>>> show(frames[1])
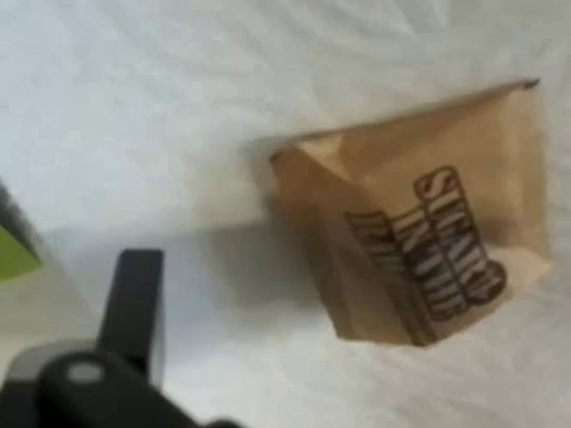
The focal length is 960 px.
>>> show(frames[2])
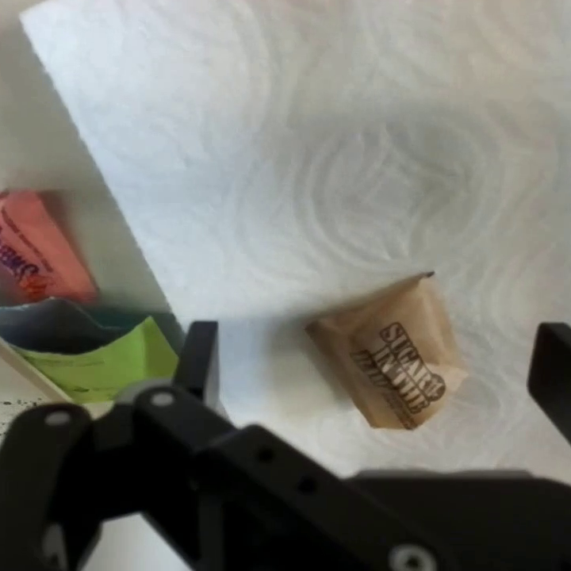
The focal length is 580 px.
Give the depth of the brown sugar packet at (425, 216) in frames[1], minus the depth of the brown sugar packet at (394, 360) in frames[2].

-3.6 centimeters

